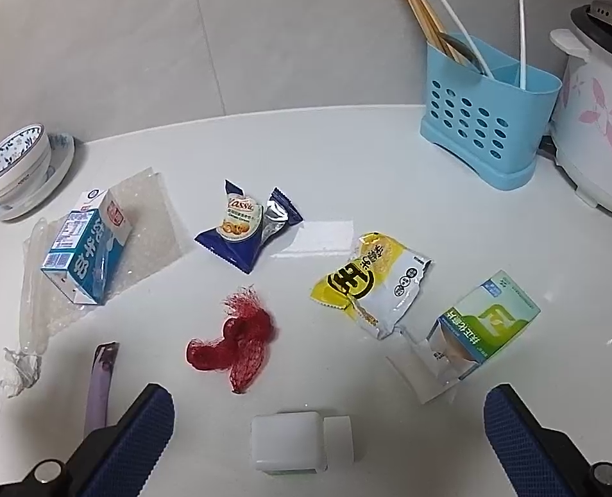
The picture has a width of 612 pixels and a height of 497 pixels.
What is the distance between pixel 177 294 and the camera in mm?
375

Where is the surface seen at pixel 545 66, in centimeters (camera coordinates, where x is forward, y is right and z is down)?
(45.3, 33.9, -27.4)

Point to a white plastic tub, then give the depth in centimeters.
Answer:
[290, 441], 23.7 centimeters

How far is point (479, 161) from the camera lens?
42.1cm

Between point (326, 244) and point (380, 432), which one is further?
point (326, 244)

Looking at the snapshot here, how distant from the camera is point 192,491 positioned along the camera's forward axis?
0.253 meters

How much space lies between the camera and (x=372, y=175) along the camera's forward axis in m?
0.451

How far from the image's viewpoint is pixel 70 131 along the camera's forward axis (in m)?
0.583

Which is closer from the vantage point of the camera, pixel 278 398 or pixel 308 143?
pixel 278 398

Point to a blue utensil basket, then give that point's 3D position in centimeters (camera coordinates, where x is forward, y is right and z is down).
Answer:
(483, 120), at (38.6, 19.0, -14.3)

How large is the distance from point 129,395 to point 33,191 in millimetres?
397

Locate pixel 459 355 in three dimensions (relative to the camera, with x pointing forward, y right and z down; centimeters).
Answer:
(25.7, 10.8, 7.5)

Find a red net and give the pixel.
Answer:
(236, 342)

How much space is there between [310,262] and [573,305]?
0.857ft

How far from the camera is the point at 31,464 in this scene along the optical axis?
26.9 cm

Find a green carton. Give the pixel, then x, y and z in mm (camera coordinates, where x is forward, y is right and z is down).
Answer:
(483,326), at (264, 129, 55)

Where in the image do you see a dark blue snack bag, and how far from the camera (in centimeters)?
[246, 226], 37.5 centimeters

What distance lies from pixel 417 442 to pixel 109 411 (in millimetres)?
265

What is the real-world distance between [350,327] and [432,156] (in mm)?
256

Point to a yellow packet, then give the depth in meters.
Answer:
[371,281], 0.341 meters

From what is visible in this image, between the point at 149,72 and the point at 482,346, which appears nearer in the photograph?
the point at 482,346

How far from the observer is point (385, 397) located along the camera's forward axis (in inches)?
11.28

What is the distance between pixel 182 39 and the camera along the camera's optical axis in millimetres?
472
